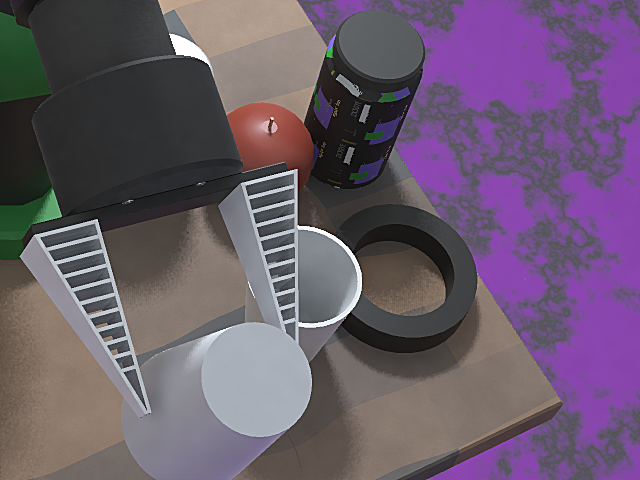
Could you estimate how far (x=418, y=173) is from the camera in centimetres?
207.6

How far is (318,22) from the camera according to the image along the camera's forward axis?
7.151 ft

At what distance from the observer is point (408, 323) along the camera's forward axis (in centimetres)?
107.9

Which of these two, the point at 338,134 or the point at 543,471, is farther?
the point at 543,471

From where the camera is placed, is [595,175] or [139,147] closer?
[139,147]

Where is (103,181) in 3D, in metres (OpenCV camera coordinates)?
(-0.090, -0.024, 0.640)

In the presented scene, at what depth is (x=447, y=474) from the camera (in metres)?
1.85

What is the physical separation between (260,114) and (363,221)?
10.8cm

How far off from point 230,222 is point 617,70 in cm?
163.4

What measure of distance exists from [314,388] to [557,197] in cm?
109.8

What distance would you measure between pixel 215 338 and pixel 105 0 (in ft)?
0.52

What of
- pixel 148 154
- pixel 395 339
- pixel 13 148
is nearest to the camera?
pixel 148 154

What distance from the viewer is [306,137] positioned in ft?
3.62

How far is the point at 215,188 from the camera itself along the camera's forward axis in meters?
0.68

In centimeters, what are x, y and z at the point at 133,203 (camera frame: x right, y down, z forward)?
(-8.0, -1.6, 66.1)

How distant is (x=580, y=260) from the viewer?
2054mm

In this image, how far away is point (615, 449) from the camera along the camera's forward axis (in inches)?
75.37
